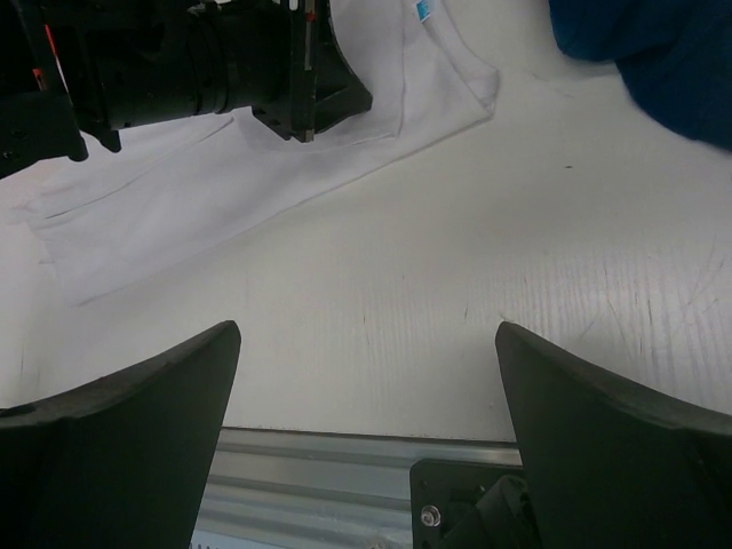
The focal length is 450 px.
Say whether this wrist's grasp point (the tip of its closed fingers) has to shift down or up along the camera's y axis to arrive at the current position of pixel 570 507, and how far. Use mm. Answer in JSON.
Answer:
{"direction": "down", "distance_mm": 32}

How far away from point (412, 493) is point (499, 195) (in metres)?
0.220

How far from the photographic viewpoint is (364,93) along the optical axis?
36.6 centimetres

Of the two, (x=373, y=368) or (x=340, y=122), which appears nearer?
(x=373, y=368)

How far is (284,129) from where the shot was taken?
1.072 ft

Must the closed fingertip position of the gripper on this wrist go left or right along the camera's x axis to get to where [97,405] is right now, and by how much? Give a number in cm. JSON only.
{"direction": "left", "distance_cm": 4.7}

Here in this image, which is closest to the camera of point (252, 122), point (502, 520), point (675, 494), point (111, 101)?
point (675, 494)

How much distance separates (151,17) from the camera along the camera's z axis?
0.699 ft

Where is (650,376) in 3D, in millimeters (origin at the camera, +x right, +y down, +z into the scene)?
(164, 58, 261)

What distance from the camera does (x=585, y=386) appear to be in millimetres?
90

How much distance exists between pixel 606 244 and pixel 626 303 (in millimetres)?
39

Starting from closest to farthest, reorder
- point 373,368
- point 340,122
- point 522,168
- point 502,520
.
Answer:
point 502,520 → point 522,168 → point 373,368 → point 340,122

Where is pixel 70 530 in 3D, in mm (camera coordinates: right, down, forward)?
(-48, 40, 70)

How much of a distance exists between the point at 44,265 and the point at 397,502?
0.540m

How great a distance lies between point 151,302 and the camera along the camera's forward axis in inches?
18.78

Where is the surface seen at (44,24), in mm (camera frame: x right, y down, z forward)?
(-141, -109, 191)

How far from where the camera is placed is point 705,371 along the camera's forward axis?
0.820 feet

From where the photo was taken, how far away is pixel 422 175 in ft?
1.162

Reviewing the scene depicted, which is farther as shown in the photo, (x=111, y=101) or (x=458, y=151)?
(x=458, y=151)

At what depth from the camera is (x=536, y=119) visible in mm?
312

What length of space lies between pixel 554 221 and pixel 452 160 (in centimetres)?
9.1

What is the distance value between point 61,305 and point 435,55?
0.518m

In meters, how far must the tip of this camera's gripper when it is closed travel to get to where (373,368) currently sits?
0.203

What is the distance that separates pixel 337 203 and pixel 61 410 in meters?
0.332

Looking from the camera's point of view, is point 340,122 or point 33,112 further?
point 340,122

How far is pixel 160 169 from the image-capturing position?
500 mm

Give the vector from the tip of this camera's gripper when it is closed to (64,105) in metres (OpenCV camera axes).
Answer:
(-0.140, -0.097, 0.056)
